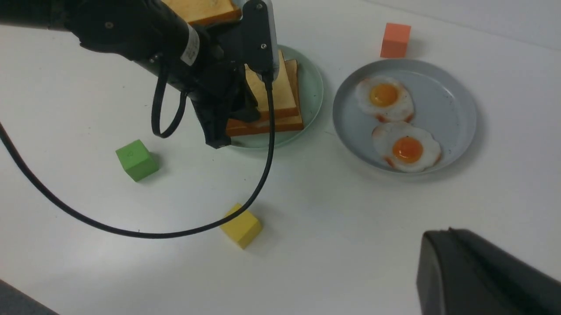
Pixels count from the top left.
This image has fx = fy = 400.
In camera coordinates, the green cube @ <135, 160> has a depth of 0.50 m.
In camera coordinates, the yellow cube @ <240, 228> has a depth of 0.45 m.
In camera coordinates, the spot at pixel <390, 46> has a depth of 0.58 m.
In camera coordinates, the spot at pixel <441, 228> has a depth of 0.47 m.
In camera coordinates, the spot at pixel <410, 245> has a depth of 0.47 m.
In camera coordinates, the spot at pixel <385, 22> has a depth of 0.64 m.
